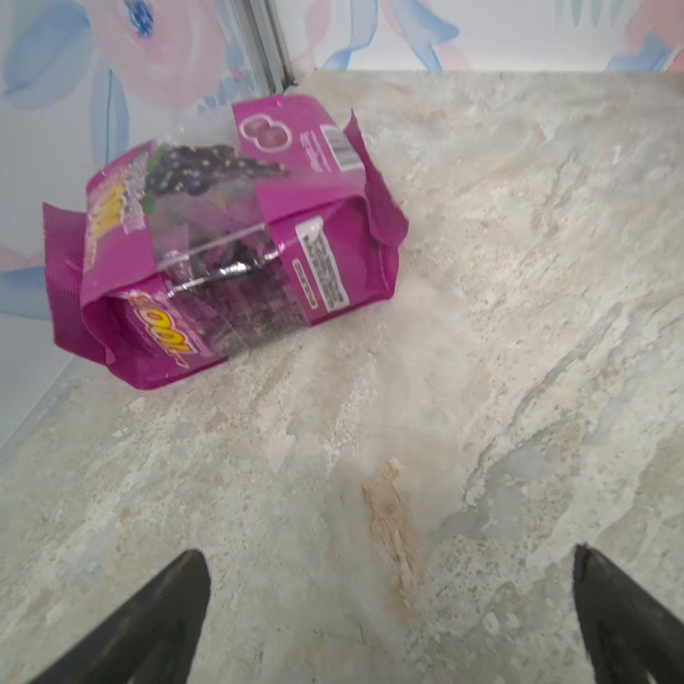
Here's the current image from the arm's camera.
(1) What left/right and up/down correction puts the purple snack bag @ [222, 255] dead ahead of the jaws? (Unit: mm)
Solution: Left: 75 millimetres / up: 46 millimetres.
